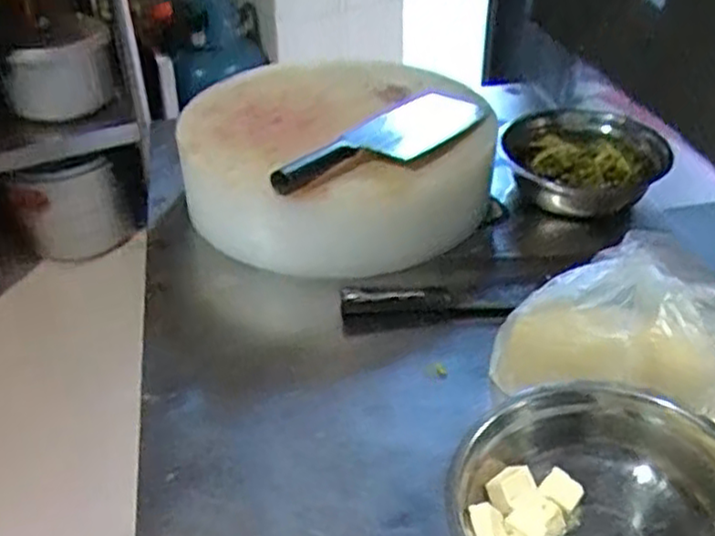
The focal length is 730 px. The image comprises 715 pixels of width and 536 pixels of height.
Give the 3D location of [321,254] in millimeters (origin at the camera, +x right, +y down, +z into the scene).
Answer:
(-39, -14, 795)

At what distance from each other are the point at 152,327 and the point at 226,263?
106 mm

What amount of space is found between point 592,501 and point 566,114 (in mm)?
548

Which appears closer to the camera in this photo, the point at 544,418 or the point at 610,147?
the point at 544,418

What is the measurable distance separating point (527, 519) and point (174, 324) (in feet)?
1.285

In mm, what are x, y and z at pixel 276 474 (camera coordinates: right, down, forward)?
(-65, 167, 592)

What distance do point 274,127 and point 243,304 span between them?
215 millimetres

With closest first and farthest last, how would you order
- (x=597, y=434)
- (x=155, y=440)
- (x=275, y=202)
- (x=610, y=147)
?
(x=597, y=434) < (x=155, y=440) < (x=275, y=202) < (x=610, y=147)

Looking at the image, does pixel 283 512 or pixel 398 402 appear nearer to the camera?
pixel 283 512

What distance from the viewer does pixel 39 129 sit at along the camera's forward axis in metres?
1.960

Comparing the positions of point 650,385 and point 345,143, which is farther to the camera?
point 345,143

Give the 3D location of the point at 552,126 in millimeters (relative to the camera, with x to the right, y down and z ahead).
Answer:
(250, -182, 941)

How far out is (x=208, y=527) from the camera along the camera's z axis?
0.548 m

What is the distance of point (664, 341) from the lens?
532 millimetres

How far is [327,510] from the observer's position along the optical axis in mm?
560

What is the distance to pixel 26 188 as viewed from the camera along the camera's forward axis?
202.2 cm

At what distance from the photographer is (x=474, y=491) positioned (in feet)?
1.747

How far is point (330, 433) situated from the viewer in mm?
629

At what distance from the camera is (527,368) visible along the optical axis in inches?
23.70

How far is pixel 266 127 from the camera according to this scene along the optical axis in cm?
83.1

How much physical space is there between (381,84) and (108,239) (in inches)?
59.74

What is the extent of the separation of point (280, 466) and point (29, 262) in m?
2.007

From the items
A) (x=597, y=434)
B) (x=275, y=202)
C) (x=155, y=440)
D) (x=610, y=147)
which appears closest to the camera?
(x=597, y=434)
